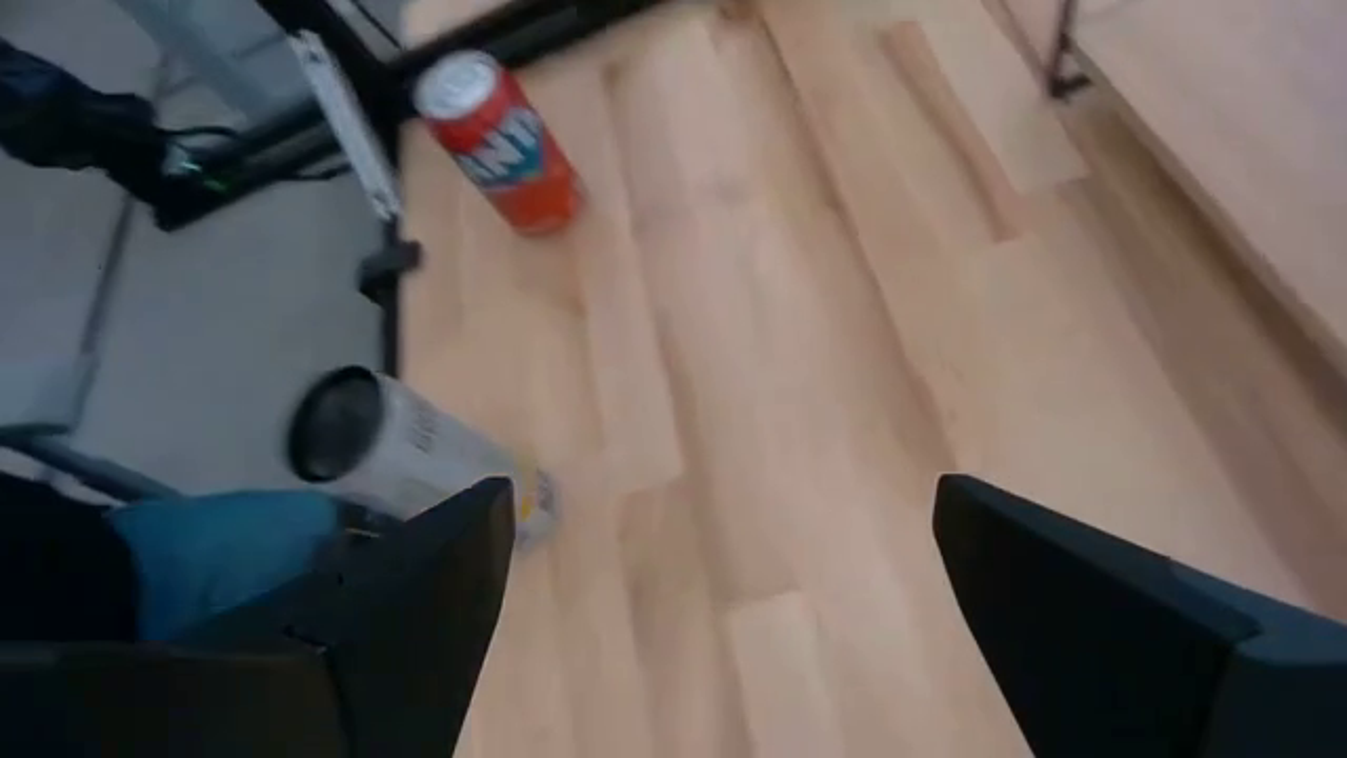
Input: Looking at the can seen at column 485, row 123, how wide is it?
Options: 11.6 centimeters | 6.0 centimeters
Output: 6.0 centimeters
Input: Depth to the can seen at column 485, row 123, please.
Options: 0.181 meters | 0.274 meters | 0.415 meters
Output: 0.415 meters
